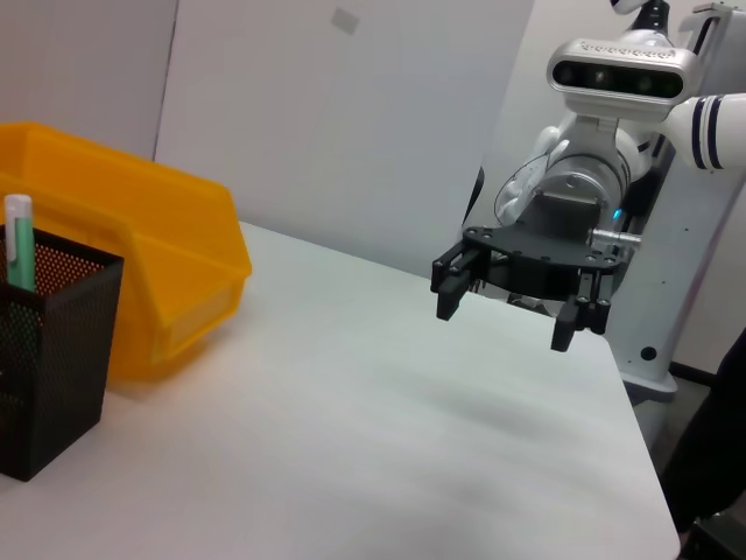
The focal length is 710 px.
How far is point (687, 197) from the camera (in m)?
1.975
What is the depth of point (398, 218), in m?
0.897
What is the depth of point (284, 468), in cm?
44.5
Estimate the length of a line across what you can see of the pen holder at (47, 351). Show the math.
Actual size ≈ 12.1 cm
Edges: (61, 238), (61, 453)
Size in the image = 453 − 238 = 215 px
